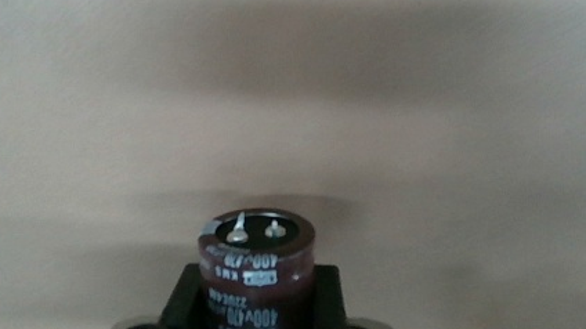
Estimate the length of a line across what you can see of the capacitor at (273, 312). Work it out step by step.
True span ~ 2.7 cm
Edge pixels: (208, 312), (311, 312)
Span in the image = 311 - 208 = 103 px
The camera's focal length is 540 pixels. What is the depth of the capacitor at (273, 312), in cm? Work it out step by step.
Depth = focal length * true span / span in the image = 540 * 2.7 / 103 = 14.2 cm
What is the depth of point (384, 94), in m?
0.165
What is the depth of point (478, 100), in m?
0.166
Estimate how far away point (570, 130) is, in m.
0.168
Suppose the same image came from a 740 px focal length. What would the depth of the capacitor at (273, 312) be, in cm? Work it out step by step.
Depth = focal length * true span / span in the image = 740 * 2.7 / 103 = 19.4 cm
